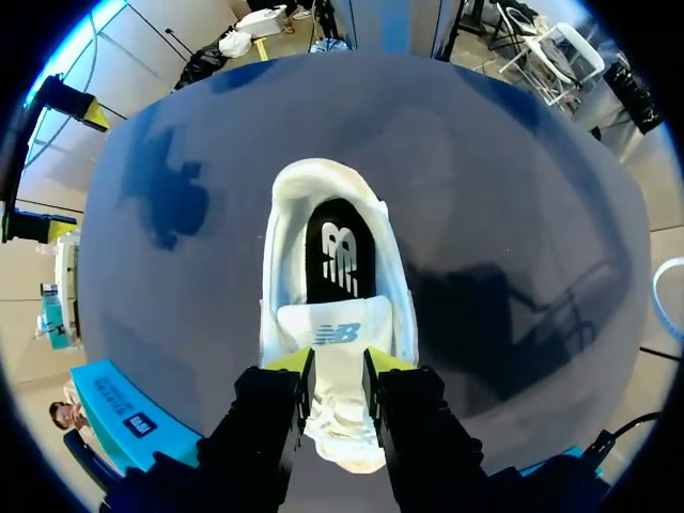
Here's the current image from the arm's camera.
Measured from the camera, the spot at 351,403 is 12.2cm away.
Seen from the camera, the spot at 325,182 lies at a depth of 10.9cm.
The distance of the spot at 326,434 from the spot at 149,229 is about 37.6cm.
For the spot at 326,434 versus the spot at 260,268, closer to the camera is the spot at 326,434.
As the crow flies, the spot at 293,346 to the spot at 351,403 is 5.3cm.
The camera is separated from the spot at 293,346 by 12.1cm.
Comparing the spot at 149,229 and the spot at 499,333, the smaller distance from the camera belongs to the spot at 499,333.
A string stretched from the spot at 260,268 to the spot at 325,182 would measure 15.5cm.
